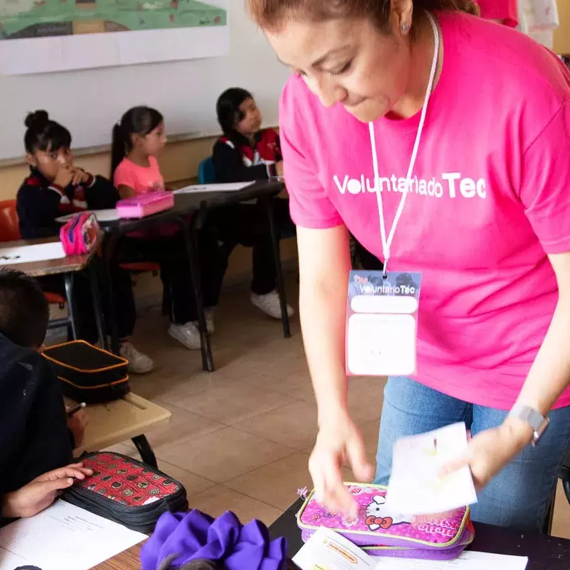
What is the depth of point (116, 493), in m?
1.734
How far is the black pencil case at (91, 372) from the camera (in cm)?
236.9
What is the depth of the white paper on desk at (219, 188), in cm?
452.7
